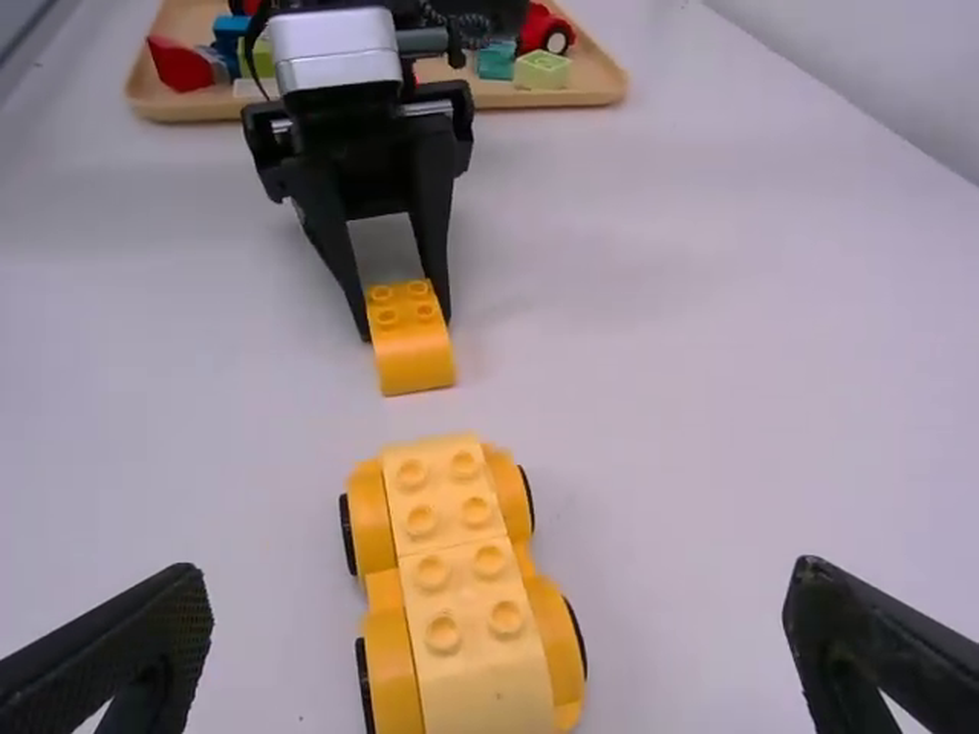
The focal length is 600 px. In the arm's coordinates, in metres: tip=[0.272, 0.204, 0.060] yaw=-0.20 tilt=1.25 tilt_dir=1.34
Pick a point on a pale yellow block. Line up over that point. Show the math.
Pale yellow block: pixel (478, 649)
Spot straight below the gripper: (476, 719)
Offset right in the image ≈ 0.000 m
Offset up in the image ≈ 0.014 m
Image right, in the arm's axes = (cos(yaw), sin(yaw)) = (cos(-0.20), sin(-0.20)) = (0.980, -0.199)
Image up, in the arm's axes = (-sin(yaw), cos(yaw)) = (0.199, 0.980)
Move = offset right × image right + offset up × image up = 0.000 × (0.980, -0.199) + 0.014 × (0.199, 0.980) = (0.003, 0.014) m
Target = tip + move = (0.272, 0.204) + (0.003, 0.014) = (0.275, 0.218) m
Length of the move = √(0.003² + 0.014²) = 0.014 m
Lined up before the move (within 0.02 m)? 0.014 < 0.02, so yes
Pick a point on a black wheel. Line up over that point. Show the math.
Black wheel: pixel (344, 503)
Spot straight below the gripper: (476, 719)
Offset right in the image ≈ -0.043 m
Offset up in the image ≈ 0.066 m
Image right, in the arm's axes = (cos(yaw), sin(yaw)) = (cos(-0.20), sin(-0.20)) = (0.980, -0.199)
Image up, in the arm's axes = (-sin(yaw), cos(yaw)) = (0.199, 0.980)
Move = offset right × image right + offset up × image up = -0.043 × (0.980, -0.199) + 0.066 × (0.199, 0.980) = (-0.029, 0.073) m
Target = tip + move = (0.272, 0.204) + (-0.029, 0.073) = (0.243, 0.277) m
Length of the move = √((-0.029)² + 0.073²) = 0.079 m
Lined up before the move (within 0.02 m)? 0.079 ≥ 0.02, so no
